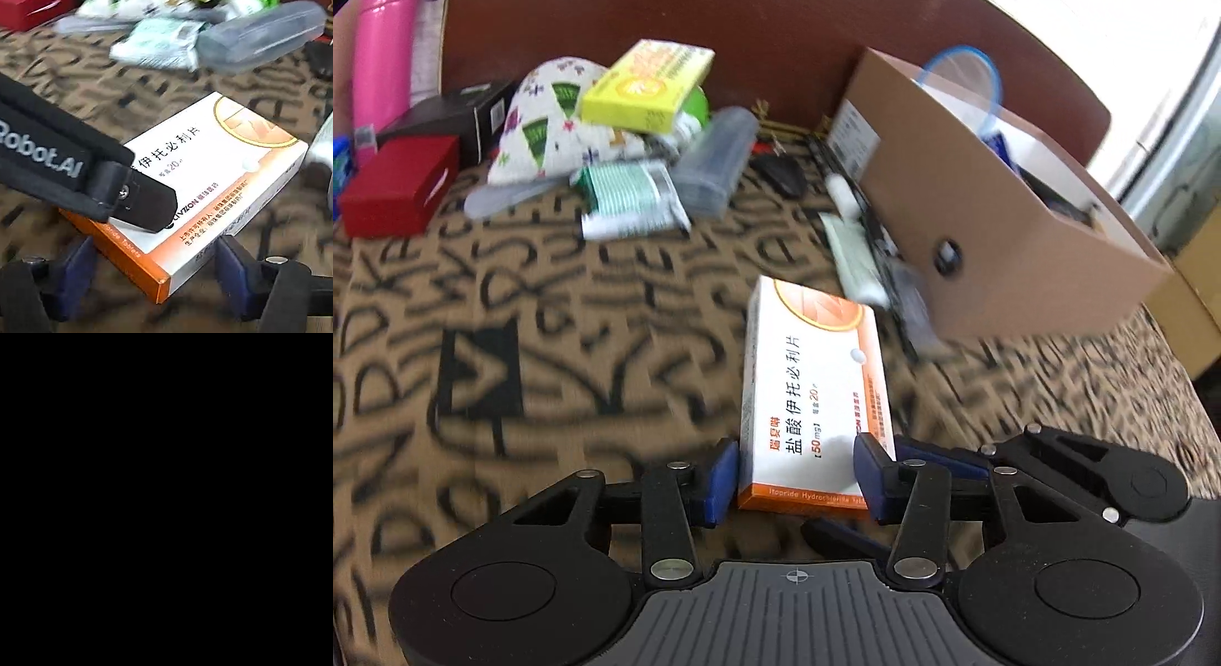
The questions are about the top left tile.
- i need the depth for the surface at column 255, row 302
- Its depth is about 3.8 inches.
- i need the depth for the surface at column 250, row 102
- Its depth is about 10.6 inches.
- i need the depth for the surface at column 213, row 139
- Its depth is about 7.0 inches.
- i need the depth for the surface at column 180, row 238
- Its depth is about 6.0 inches.
- i need the depth for the surface at column 46, row 291
- Its depth is about 3.6 inches.
- i need the depth for the surface at column 104, row 26
- Its depth is about 13.6 inches.
